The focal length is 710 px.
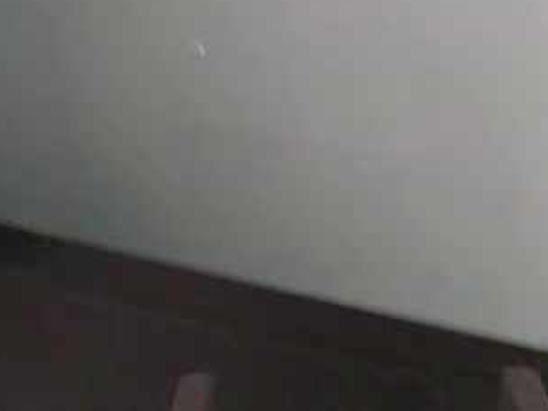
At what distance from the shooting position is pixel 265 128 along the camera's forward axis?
717mm

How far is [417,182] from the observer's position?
2.306ft

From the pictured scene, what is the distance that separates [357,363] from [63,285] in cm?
17.2

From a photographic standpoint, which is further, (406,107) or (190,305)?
(406,107)

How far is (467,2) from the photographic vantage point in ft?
2.00

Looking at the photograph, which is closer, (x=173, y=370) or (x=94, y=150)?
(x=173, y=370)

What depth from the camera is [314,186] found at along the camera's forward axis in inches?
28.89

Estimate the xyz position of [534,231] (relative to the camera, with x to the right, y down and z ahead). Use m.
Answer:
(0.258, 0.026, 0.695)

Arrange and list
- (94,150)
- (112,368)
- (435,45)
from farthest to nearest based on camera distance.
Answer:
1. (94,150)
2. (435,45)
3. (112,368)

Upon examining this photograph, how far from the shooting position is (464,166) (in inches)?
26.84

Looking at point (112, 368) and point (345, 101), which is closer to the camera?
point (112, 368)

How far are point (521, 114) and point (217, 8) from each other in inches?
12.00

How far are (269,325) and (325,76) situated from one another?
335 mm

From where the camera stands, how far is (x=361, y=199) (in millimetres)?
726

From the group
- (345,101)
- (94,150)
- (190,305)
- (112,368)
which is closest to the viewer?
(112,368)

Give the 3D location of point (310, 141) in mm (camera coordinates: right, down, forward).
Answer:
(38, -65, 711)

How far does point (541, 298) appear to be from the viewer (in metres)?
0.73

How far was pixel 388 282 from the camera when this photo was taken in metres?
0.77

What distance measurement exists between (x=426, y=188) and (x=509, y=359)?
326mm

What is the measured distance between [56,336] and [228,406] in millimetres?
101

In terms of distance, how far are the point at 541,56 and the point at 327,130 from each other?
8.42 inches

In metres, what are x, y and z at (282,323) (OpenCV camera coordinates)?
(0.005, 0.065, 0.405)

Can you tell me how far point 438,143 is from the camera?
677 mm
